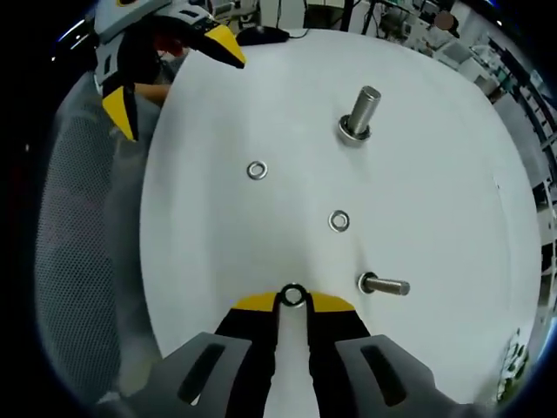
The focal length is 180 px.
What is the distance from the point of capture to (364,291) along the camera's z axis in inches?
5.34

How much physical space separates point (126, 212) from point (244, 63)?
0.628 ft

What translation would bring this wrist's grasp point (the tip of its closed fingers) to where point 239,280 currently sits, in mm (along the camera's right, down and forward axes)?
(-42, -5, 17)

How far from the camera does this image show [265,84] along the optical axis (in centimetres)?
20.5

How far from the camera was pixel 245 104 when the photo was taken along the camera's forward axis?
0.194m

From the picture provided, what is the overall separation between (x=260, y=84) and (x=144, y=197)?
205mm

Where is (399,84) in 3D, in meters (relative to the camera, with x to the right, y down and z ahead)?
(0.201, -0.224, 0.218)

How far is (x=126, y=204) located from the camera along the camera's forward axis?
0.152m

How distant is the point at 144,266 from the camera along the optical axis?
0.144 meters

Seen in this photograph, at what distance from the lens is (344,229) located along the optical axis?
0.153m

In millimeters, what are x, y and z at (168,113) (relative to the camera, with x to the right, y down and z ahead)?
(-167, -142, 197)

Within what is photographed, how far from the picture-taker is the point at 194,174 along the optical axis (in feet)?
0.553

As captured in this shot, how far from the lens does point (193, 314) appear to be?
0.437ft

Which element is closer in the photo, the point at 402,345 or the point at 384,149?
the point at 402,345

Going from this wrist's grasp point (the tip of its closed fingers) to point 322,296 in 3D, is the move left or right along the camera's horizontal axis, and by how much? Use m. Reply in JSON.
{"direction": "right", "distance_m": 0.018}

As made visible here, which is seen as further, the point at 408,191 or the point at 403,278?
the point at 408,191

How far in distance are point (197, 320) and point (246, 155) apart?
0.164 metres

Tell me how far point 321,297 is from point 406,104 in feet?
0.957

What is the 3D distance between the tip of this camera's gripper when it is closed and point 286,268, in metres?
0.026

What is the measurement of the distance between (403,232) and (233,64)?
0.213 metres

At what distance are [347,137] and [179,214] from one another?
7.06 inches

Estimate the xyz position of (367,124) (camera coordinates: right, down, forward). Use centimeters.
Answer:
(7.8, -8.4, 14.9)

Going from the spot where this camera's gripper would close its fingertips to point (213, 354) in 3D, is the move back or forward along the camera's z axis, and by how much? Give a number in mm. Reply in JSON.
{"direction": "back", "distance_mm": 81}

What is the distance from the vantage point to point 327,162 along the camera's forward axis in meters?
0.170

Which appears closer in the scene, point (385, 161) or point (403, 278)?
point (403, 278)
